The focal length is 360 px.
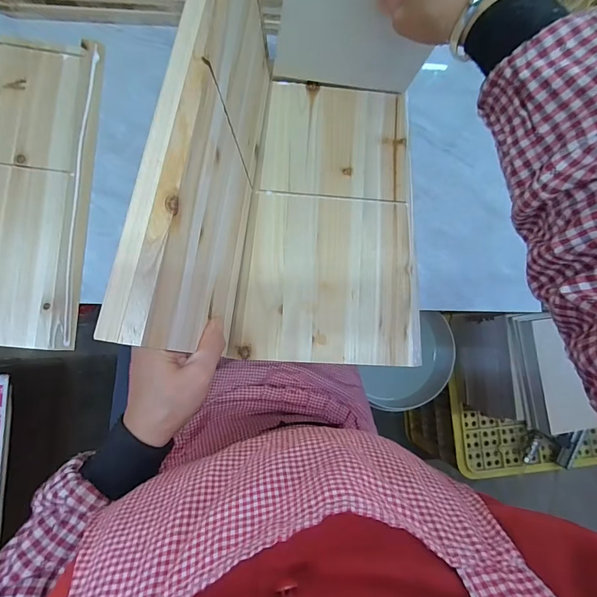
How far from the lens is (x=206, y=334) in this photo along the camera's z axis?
1.039 ft

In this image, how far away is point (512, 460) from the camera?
854 millimetres

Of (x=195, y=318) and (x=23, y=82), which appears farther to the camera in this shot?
(x=23, y=82)

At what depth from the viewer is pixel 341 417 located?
511mm

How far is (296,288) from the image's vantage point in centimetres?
42.9

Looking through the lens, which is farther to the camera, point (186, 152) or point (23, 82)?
point (23, 82)

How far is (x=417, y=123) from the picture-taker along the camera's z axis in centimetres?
48.3

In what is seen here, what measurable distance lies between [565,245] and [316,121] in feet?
1.07

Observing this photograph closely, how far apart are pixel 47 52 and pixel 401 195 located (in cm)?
46.0

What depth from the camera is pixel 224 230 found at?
34.5 cm

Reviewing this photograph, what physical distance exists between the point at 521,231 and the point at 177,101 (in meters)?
0.28

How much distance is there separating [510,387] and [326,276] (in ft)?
1.50

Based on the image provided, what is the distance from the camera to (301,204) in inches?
17.37

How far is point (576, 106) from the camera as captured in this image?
0.748ft

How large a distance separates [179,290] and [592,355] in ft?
0.84

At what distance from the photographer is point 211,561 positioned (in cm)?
17.6

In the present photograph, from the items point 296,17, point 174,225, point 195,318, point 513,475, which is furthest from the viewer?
point 513,475

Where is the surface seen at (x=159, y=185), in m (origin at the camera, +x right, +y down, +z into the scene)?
(-0.086, -0.070, 0.224)

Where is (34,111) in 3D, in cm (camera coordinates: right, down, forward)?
(-30.9, -21.8, 42.3)

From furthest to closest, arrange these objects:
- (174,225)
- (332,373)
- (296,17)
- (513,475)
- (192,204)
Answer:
(513,475)
(332,373)
(296,17)
(192,204)
(174,225)

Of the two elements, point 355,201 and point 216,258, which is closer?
point 216,258

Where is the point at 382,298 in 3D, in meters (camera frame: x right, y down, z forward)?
(0.101, 0.000, 0.436)

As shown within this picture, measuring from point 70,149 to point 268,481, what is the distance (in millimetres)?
429
